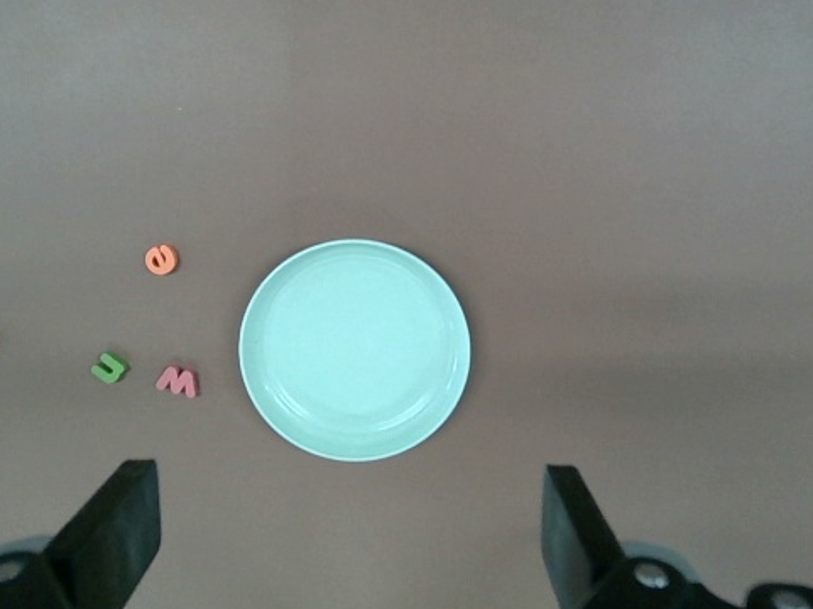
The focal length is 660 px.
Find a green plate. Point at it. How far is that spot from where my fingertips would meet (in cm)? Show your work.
Where the fingertips would meet: at (356, 479), depth ≈ 16.4 cm
Green plate: at (355, 349), depth ≈ 58.3 cm
Ahead = object depth - fingertip depth = 58.3 - 16.4 = 41.9 cm
Right of the fingertips ≈ -2.8 cm
Down from the fingertips ≈ 3.6 cm
Distance = √(ahead² + right² + down²) = √(41.9² + (-2.8)² + 3.6²) = 42.1 cm
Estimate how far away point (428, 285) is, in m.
0.564
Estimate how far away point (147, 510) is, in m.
0.146
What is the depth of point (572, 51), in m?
0.546
